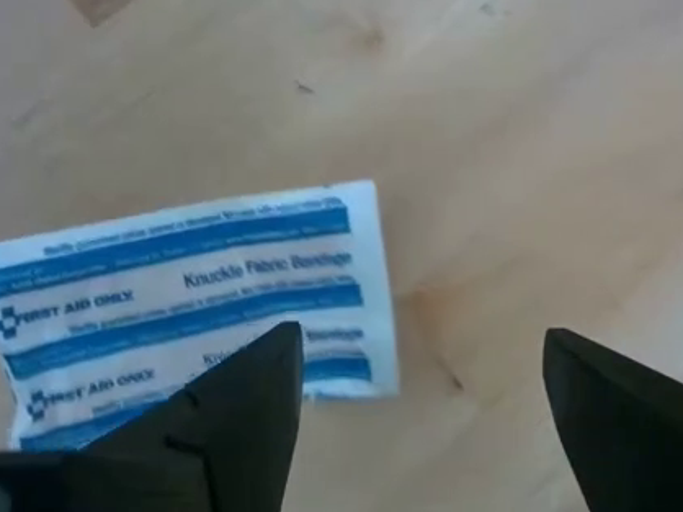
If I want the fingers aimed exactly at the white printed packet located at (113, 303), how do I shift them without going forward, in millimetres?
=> 68 mm left / 7 mm up
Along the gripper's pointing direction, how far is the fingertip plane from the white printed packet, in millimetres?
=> about 7 mm
